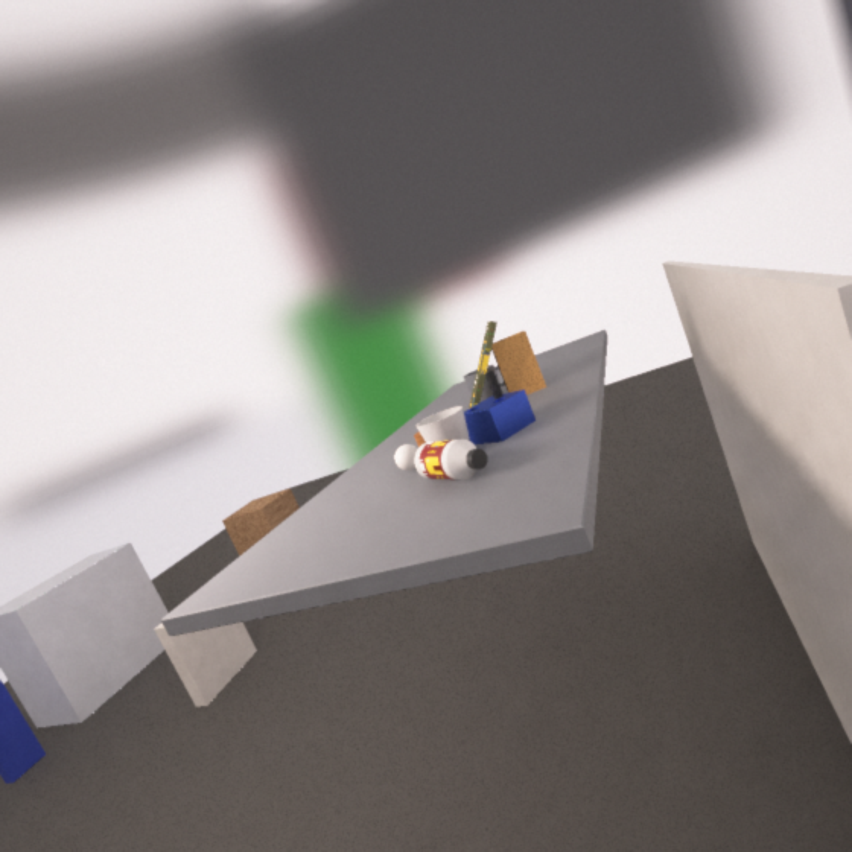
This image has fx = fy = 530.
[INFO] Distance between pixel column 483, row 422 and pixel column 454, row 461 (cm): 20
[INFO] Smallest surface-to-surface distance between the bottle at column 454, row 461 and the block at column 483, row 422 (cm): 11
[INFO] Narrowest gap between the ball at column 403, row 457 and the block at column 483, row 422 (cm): 9
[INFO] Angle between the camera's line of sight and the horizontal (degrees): 9
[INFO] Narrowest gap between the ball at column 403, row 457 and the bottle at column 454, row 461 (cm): 11
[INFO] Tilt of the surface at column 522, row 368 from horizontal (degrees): 90
